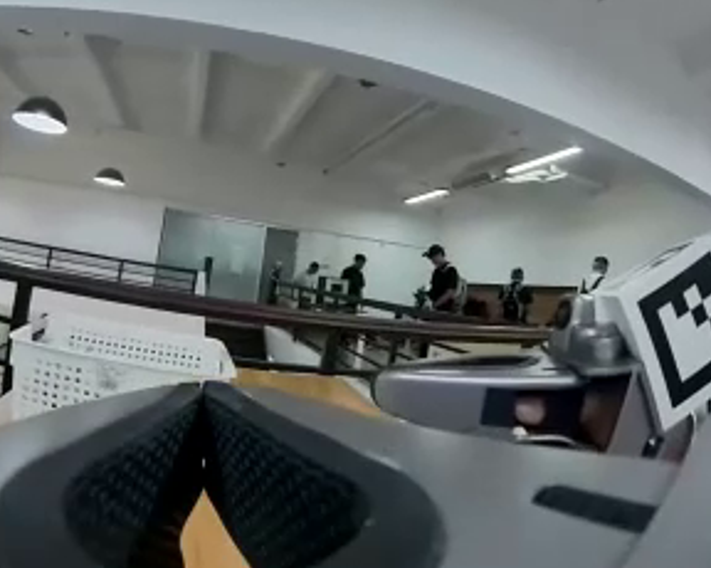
Query: Camera distance of the basket @ (114, 364)?
Result: It's roughly 44.9 centimeters from the lens.
Query: Judging by depth only, is point (30, 361) nearer to the viewer than point (327, 324)?
Result: Yes.
Query: Based on this photo, what's the distance between point (90, 344) and the basket @ (114, 364)?
Result: Around 26.6 centimeters.
Query: quick q: point (216, 356) farther from cam than point (413, 1)?
Result: No.
Query: How far do you reckon point (413, 1) is from point (216, 356)?
Result: Straight line: 199.0 centimeters.
Query: By how much does the camera's distance to point (457, 102) exceed its distance to point (90, 344)?
Result: Looks like 135.4 centimeters.
